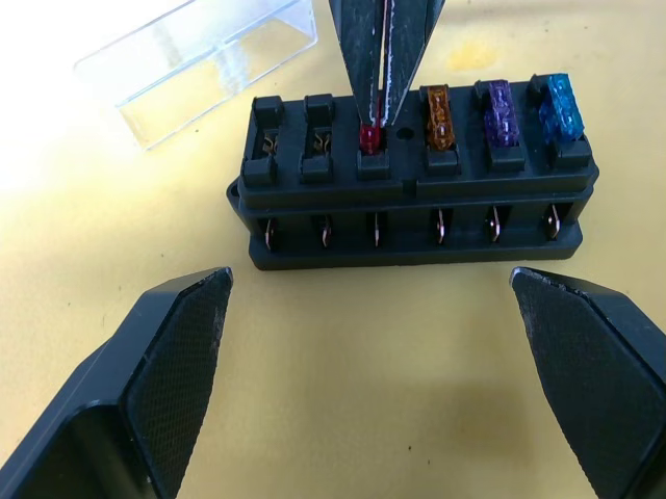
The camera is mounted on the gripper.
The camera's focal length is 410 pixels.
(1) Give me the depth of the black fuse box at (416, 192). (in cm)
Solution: 10.6 cm.
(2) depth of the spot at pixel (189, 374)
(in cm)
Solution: 7.5 cm.
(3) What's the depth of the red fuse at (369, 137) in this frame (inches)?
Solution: 4.2 in.
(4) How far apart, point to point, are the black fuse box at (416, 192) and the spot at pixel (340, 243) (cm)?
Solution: 2.8 cm.
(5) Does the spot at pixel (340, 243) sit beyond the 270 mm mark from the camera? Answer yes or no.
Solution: No.
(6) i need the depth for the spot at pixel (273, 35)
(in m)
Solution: 0.186 m.
